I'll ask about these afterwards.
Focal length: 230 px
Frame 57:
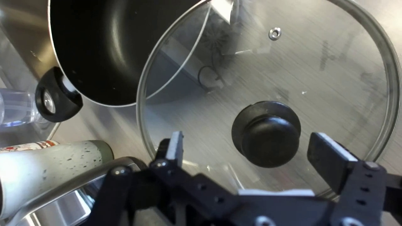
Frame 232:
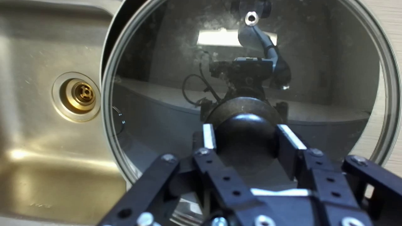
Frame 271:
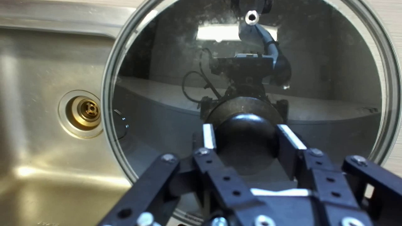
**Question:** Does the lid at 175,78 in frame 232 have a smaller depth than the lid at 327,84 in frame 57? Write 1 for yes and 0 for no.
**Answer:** 1

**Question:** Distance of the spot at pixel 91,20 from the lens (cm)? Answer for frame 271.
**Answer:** about 31.0 centimeters

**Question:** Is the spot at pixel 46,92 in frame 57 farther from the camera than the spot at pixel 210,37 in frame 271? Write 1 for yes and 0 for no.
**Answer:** 1

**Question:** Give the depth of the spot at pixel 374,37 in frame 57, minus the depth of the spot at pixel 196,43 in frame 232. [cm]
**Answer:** 3.4 centimeters

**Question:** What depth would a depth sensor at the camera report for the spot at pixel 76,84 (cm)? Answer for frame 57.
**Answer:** about 30.6 centimeters

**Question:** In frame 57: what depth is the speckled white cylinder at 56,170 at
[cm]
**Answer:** about 32.0 centimeters

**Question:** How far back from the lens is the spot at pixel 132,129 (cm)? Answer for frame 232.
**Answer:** about 22.5 centimeters

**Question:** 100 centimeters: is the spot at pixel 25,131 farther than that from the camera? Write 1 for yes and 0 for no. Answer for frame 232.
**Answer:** 0

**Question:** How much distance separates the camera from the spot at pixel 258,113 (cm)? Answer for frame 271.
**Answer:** about 16.4 centimeters

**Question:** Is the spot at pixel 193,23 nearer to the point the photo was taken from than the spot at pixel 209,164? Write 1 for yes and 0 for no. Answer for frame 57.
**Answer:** 1

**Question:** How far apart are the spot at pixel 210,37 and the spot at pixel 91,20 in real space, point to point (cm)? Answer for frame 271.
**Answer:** about 19.7 centimeters

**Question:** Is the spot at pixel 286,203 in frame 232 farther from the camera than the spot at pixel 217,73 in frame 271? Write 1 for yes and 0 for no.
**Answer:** 0

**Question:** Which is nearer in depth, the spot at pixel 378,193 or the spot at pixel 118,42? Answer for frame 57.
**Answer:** the spot at pixel 378,193

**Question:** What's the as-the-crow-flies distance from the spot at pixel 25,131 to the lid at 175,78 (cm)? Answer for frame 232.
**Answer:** about 54.5 centimeters

